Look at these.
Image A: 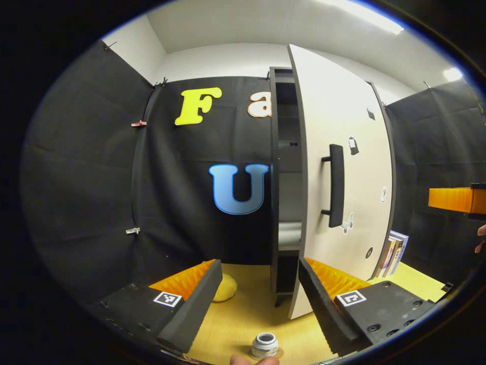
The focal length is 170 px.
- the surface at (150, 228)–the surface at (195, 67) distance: 49.9 inches.
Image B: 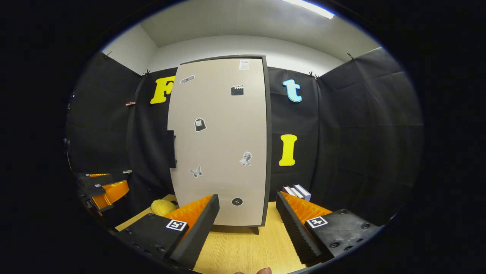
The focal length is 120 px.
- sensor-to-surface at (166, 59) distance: 31.3 inches.
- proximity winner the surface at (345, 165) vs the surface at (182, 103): The surface at (182, 103).
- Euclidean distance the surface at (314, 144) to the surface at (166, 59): 72.0 inches.
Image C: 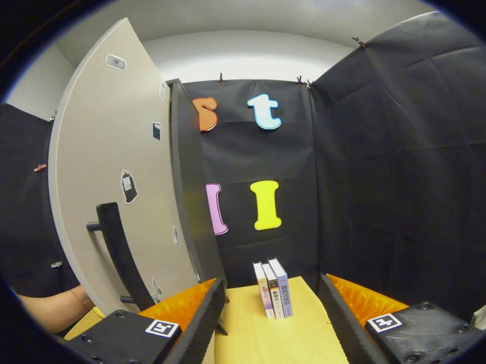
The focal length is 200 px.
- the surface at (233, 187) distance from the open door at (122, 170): 33.0 inches.
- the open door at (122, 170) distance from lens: 9.3 inches.
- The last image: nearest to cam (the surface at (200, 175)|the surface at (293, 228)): The surface at (200, 175).
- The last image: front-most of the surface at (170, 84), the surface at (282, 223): The surface at (170, 84).
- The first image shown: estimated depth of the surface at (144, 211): 31.9 inches.
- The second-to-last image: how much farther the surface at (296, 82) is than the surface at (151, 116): 10.3 inches.
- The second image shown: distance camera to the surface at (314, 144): 41.7 inches.
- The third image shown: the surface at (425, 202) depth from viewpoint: 15.3 inches.
